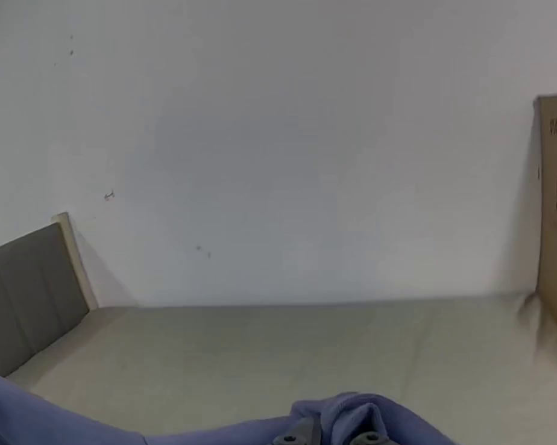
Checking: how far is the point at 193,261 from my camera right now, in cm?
105 cm

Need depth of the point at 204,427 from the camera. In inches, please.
20 in

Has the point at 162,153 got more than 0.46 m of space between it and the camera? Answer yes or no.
Yes

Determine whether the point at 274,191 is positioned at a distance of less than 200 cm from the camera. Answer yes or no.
Yes

